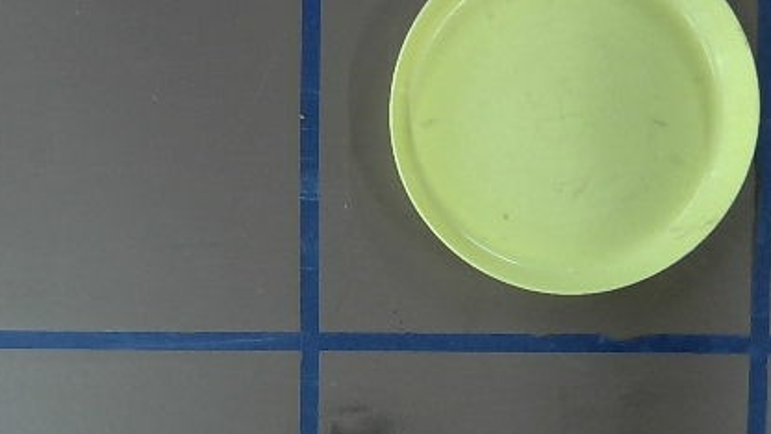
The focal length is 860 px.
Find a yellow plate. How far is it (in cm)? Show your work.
Pixel: (577, 97)
Opposite edges: (411, 28), (736, 190)
Size in the image = √((736 - 411)² + (190 - 28)²) = 363 px
Actual size ≈ 18.5 cm
Depth = focal length · actual size / size in the image = 860 · 18.5 / 363 = 43.8 cm
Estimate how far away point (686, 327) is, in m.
0.456
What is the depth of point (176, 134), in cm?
46.0
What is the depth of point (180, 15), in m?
0.456
